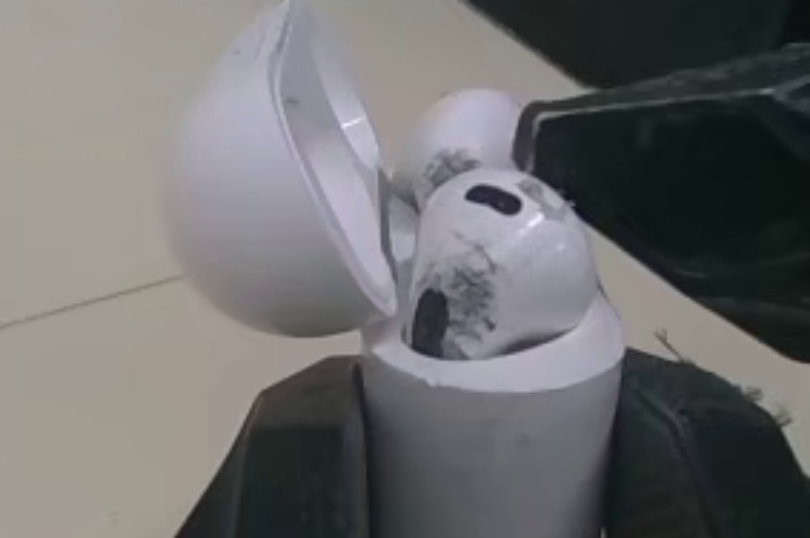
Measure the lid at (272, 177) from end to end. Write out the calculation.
True size ~ 2.4 cm
Opposite edges: (257, 21), (287, 332)
Size in the image = sqrt((287 - 257)**2 + (332 - 21)**2) = 312 px
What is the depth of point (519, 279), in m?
0.079
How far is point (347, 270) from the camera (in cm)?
7.8
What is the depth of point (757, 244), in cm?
8.6
